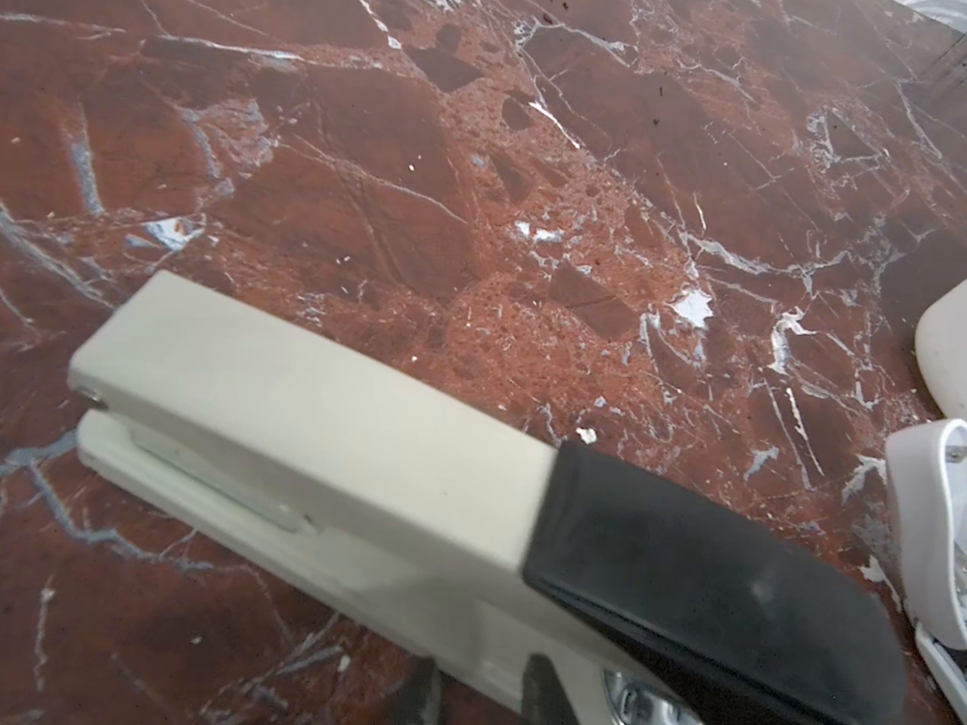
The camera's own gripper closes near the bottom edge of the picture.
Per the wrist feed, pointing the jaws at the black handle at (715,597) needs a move up.
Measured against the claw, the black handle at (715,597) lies right.
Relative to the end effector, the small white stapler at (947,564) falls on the right.
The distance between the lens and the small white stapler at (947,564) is 160 mm.
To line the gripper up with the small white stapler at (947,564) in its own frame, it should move 132 mm to the right and 31 mm down.
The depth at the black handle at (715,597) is 88 mm.
